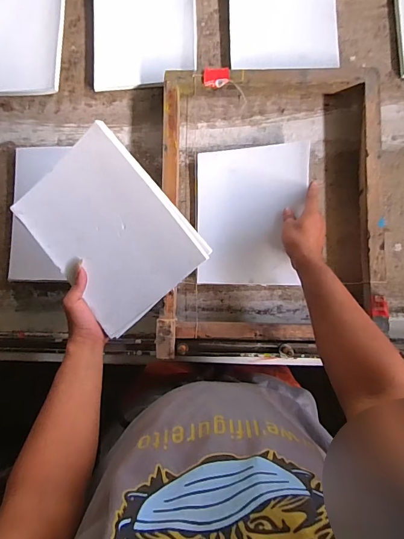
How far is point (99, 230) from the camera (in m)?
0.567
